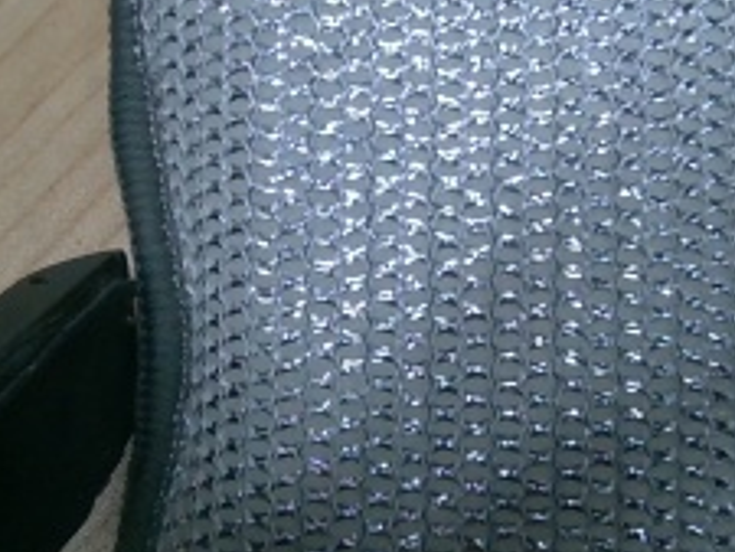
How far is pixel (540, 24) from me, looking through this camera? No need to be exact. 0.08 meters
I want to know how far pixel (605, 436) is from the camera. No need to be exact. 0.08 meters
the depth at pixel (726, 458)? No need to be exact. 0.08 meters
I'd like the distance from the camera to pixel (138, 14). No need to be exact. 0.08 meters
